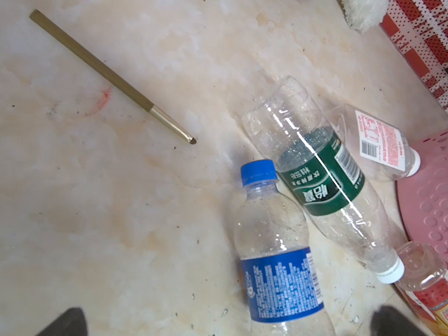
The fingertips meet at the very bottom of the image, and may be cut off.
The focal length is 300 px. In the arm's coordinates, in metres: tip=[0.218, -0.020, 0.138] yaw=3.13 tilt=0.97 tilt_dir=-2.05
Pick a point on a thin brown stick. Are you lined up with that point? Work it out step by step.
Thin brown stick: pixel (113, 75)
Spot straight below the gripper: (122, 298)
Offset right in the picture: about -0.028 m
Offset up in the picture: about 0.148 m
Picture right, in the arm's axes = (cos(yaw), sin(yaw)) = (cos(3.13), sin(3.13)) = (-1.000, 0.012)
Picture up, in the arm's axes = (-sin(yaw), cos(yaw)) = (-0.012, -1.000)
Move = offset right * picture right + offset up * picture up = -0.028 * (-1.000, 0.012) + 0.148 * (-0.012, -1.000) = (0.026, -0.148) m
Goal = tip + move = (0.218, -0.020) + (0.026, -0.148) = (0.244, -0.168) m
Distance to move = sqrt(0.026^2 + (-0.148)^2) = 0.150 m
Lined up (within 0.02 m)? 0.150 >= 0.02, so no
